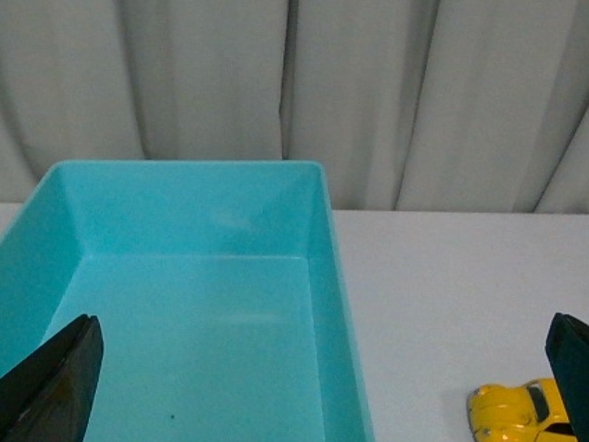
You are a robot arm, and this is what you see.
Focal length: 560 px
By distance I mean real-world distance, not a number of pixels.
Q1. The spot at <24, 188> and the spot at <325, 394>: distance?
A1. 41.6 centimetres

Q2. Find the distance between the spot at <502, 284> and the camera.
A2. 51.7 centimetres

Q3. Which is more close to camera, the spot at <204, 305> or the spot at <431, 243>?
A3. the spot at <204, 305>

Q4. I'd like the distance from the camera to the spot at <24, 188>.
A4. 59.5 centimetres

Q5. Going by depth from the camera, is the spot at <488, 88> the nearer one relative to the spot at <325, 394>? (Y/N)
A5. N

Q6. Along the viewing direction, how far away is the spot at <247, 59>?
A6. 50.1 centimetres

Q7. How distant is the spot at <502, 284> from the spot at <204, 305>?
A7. 27.0 centimetres

